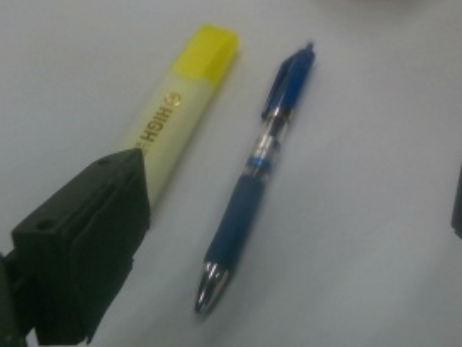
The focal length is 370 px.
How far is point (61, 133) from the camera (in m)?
0.17
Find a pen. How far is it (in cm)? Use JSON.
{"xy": [235, 228], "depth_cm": 14.3}
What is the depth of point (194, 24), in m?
0.22
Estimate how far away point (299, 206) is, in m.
0.16
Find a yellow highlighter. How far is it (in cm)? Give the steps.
Location: (163, 125)
Edge pixels: (152, 97), (196, 121)
Apparent span = √((196 − 152)² + (121 − 97)²) = 50 px
Real span ≈ 2.3 cm
Distance from the camera = focal length × real span ÷ apparent span = 370 × 2.3 ÷ 50 = 17.0 cm
